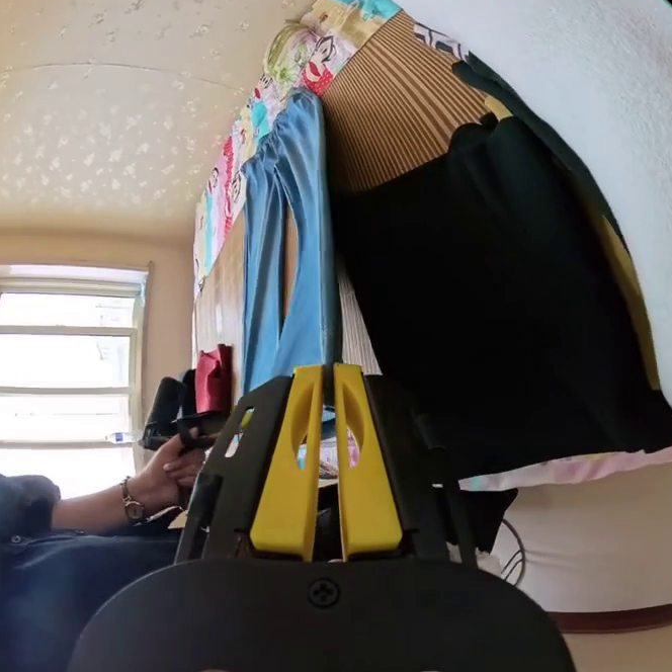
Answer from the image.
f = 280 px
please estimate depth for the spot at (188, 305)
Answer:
7.7 feet.
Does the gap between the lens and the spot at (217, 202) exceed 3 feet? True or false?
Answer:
True.
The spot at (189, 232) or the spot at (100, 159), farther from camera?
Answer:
The spot at (189, 232).
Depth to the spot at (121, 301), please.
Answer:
7.3 feet.
